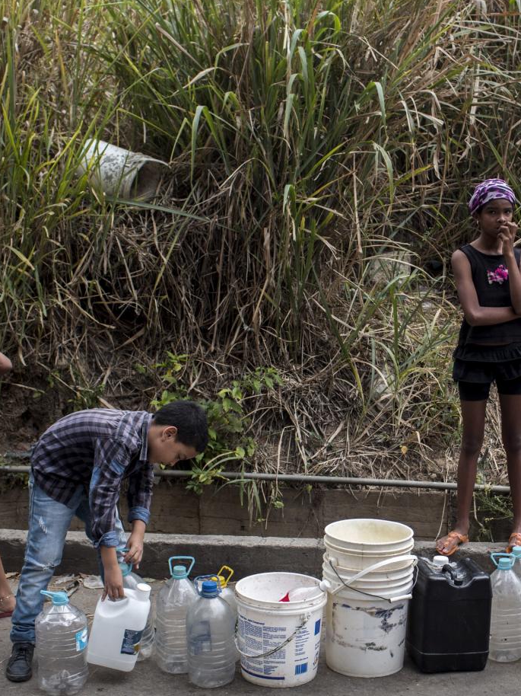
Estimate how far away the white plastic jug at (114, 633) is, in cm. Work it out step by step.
Opposite edges: (140, 583), (120, 671)
Actual span ≈ 39.3 cm
Span in pixels = √((140 - 120)² + (671 - 583)²) = 90 px
Focal length ≈ 970 px
Depth = focal length × actual span / span in pixels = 970 × 39.3 / 90 = 423.6 cm
